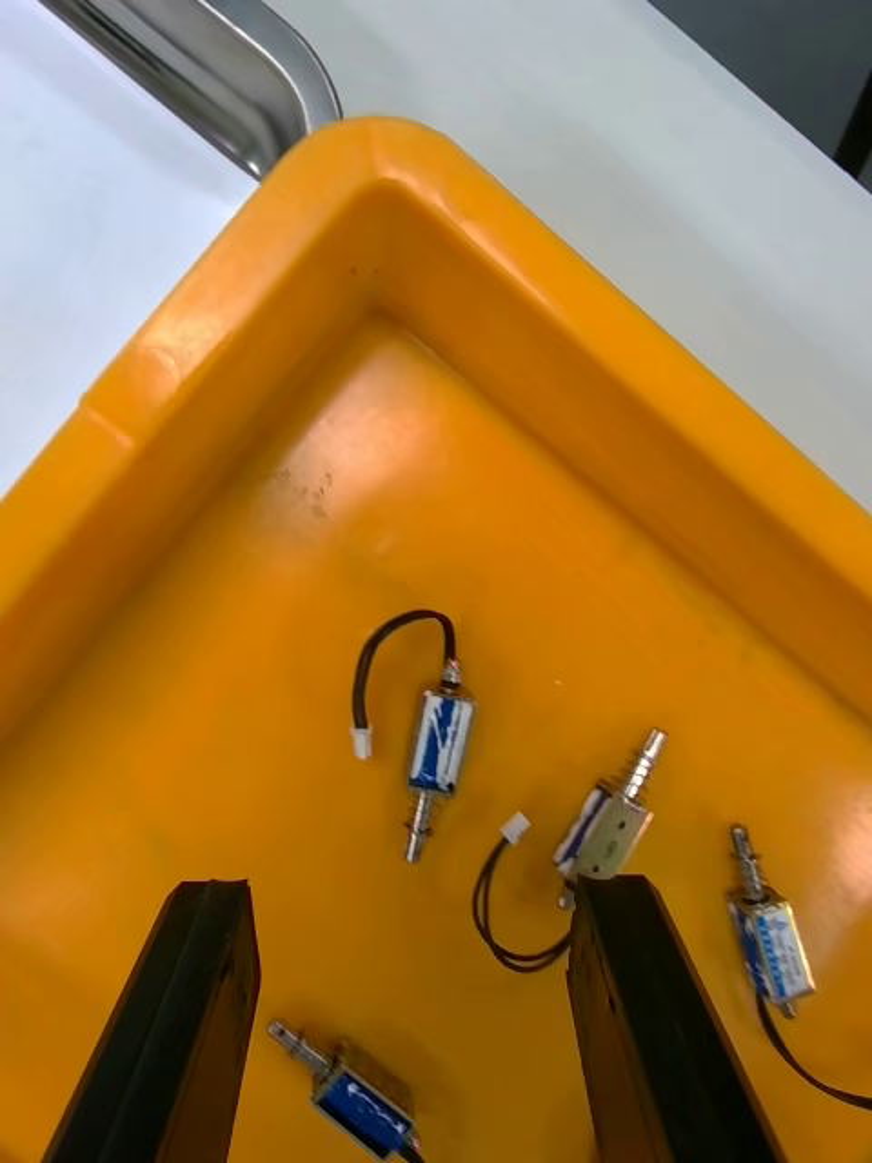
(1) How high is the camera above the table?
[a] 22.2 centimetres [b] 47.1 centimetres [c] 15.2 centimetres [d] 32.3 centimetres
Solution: [a] 22.2 centimetres
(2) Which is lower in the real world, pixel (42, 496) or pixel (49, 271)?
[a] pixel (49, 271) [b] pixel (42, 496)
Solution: [a] pixel (49, 271)
